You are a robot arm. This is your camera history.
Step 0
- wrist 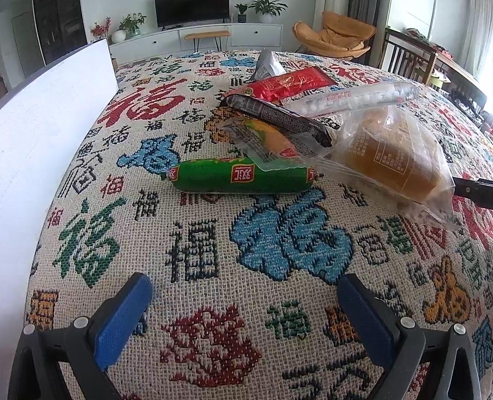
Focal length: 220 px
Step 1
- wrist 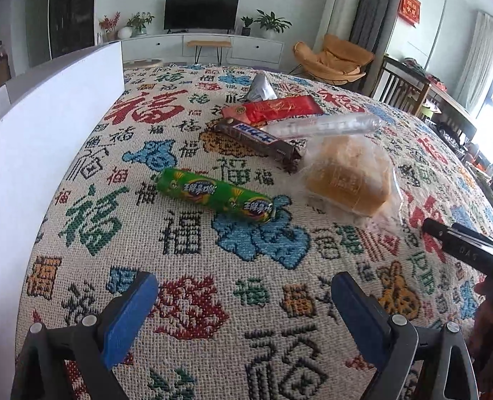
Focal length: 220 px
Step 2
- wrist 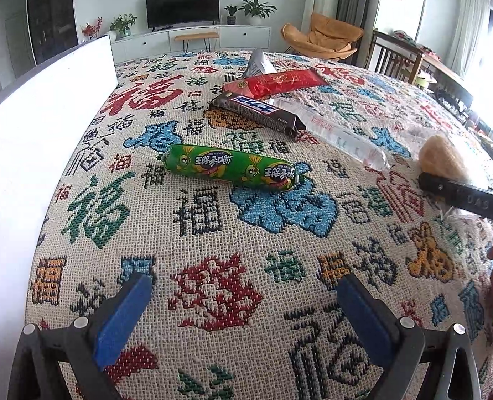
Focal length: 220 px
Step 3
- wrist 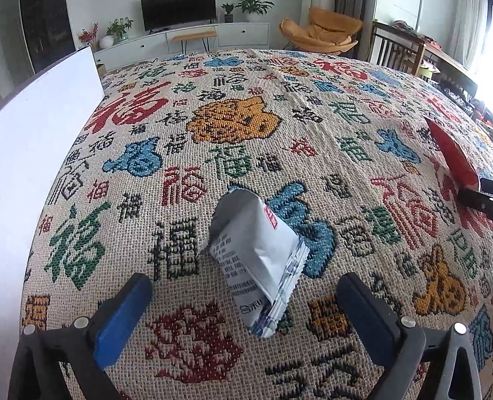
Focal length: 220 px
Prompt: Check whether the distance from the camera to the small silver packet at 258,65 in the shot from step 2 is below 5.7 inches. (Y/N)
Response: N

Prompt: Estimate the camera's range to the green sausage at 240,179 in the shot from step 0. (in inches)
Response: I'd estimate 5.3 inches.

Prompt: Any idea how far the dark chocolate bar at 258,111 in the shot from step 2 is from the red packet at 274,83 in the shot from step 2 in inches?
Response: It comes to 2.9 inches.

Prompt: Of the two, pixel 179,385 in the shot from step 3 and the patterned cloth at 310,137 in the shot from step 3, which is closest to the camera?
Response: Going with pixel 179,385 in the shot from step 3.

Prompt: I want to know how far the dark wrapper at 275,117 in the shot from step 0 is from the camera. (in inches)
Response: Approximately 7.1 inches.

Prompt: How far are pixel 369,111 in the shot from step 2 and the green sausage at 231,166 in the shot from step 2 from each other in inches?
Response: Estimated: 10.4 inches.

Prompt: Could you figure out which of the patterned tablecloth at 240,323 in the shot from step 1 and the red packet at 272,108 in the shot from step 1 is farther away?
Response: That would be the red packet.

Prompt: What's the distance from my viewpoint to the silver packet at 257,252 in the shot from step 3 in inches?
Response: 3.1 inches.

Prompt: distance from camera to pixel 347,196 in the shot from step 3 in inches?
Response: Looks like 5.9 inches.

